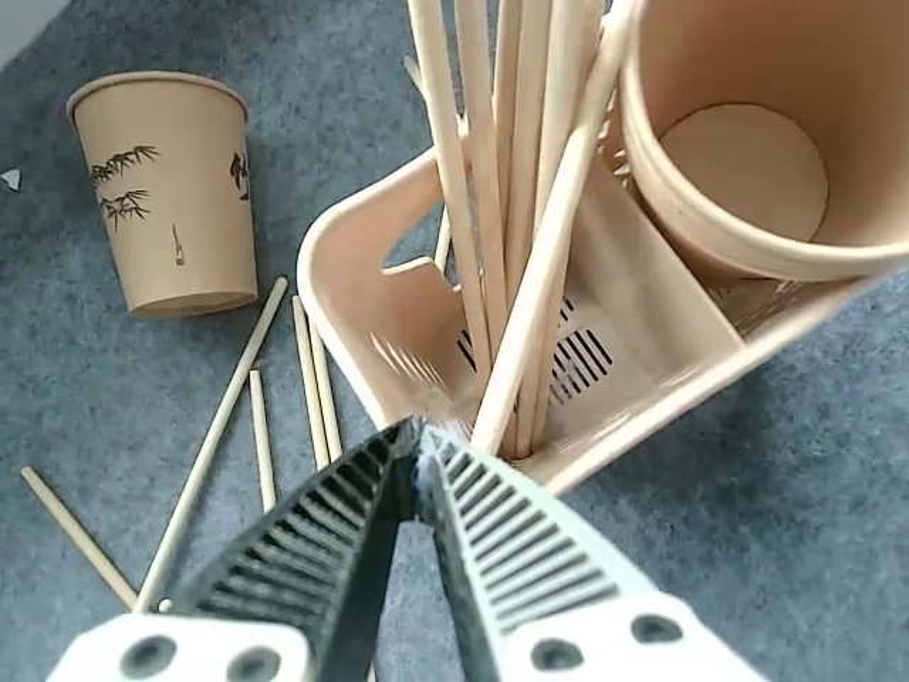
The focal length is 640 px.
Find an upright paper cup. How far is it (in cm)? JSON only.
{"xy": [168, 192], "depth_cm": 26.1}
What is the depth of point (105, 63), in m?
0.34
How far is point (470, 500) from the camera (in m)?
0.11
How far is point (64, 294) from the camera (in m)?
0.32
